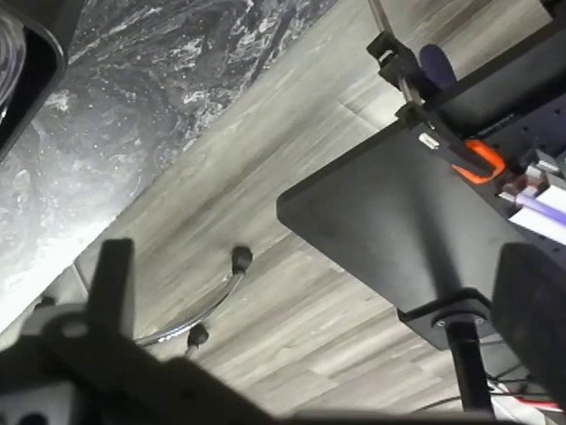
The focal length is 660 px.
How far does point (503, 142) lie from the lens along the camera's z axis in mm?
557

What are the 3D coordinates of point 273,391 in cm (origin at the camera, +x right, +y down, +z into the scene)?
(-3.9, 64.6, 245.6)

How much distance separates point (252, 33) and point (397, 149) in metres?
0.211

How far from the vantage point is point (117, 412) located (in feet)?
0.309

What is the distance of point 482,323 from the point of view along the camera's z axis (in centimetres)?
73.1

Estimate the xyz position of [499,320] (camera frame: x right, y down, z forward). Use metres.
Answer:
(0.051, 0.026, 0.169)

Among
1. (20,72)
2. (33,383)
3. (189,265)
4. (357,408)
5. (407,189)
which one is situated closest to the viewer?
(33,383)

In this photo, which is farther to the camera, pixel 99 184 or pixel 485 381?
pixel 485 381

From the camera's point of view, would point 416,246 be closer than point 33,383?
No

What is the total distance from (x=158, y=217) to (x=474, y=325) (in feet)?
3.879

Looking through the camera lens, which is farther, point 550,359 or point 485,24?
point 485,24

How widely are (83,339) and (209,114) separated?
35.5cm

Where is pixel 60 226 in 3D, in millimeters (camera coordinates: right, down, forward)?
(-186, 12, 537)

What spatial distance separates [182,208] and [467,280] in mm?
1138

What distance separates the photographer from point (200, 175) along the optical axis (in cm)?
166.9

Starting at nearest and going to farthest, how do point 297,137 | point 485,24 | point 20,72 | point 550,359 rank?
point 550,359 < point 20,72 < point 485,24 < point 297,137

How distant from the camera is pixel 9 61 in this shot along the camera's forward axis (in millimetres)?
257

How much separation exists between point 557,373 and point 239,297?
1.919m

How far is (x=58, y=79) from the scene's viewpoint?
246 millimetres

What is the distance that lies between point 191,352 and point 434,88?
1.753 meters

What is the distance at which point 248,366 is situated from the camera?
2.331m

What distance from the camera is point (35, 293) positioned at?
0.606m

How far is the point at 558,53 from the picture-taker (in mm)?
504
